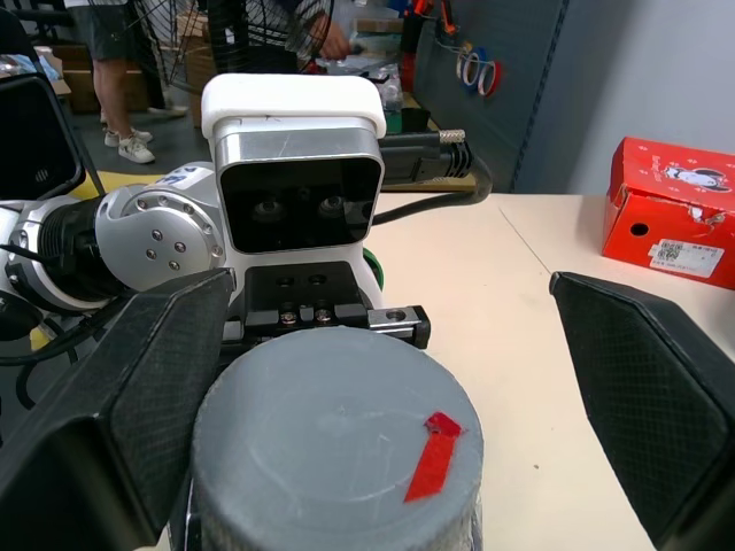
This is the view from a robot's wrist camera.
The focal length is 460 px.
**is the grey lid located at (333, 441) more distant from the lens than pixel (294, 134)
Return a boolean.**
False

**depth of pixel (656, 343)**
About 6.7 centimetres.

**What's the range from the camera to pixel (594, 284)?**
About 8.6 centimetres.

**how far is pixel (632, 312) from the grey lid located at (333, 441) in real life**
About 5.2 centimetres.

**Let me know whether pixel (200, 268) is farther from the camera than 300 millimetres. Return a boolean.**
False

